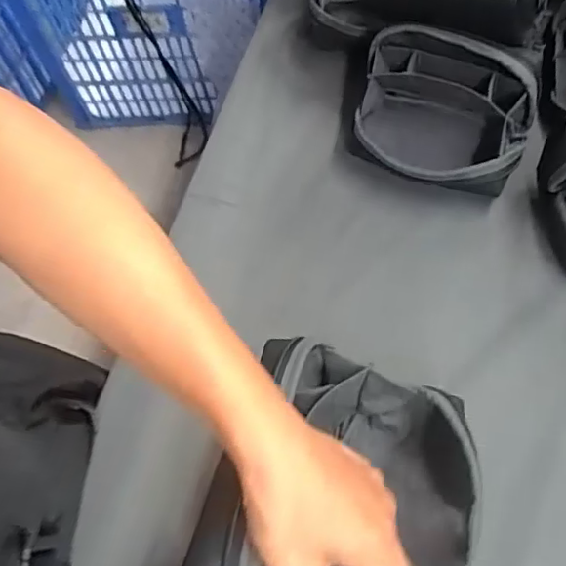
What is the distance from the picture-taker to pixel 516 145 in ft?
1.608

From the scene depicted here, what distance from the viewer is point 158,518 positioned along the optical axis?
403 millimetres

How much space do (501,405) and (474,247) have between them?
0.139 m

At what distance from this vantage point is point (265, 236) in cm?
53.9

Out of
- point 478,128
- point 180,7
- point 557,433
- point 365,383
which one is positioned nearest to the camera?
point 365,383

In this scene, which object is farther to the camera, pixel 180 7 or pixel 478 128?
pixel 180 7

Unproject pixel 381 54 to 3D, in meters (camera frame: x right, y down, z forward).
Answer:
(0.098, -0.229, 0.538)

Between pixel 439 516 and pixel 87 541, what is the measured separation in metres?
0.221

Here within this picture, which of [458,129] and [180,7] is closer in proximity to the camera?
[458,129]

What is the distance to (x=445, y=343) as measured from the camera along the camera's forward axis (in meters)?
0.476

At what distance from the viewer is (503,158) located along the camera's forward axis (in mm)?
479

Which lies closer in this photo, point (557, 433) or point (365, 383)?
point (365, 383)

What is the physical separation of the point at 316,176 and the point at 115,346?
337mm

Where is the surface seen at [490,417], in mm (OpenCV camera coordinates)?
(176, 113, 466)

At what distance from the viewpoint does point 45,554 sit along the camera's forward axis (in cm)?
37.4

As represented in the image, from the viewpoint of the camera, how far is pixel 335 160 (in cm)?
59.0

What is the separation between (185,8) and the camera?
1.622 m

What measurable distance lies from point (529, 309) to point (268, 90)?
408 millimetres

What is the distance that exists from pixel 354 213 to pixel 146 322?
291mm

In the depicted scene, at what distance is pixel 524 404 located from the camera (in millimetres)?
461

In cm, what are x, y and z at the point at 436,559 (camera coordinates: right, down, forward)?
(8.5, 14.8, 31.2)

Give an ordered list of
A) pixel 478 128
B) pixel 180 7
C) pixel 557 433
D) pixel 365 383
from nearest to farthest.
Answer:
pixel 365 383
pixel 557 433
pixel 478 128
pixel 180 7

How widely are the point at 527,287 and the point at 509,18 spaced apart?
24.2cm
